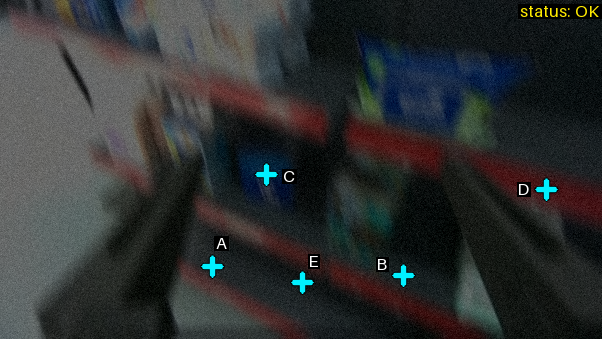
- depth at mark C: 83.8cm
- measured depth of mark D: 38.2cm
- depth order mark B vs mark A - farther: mark A
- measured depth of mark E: 115.8cm
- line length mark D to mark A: 112.2cm
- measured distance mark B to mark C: 42.0cm
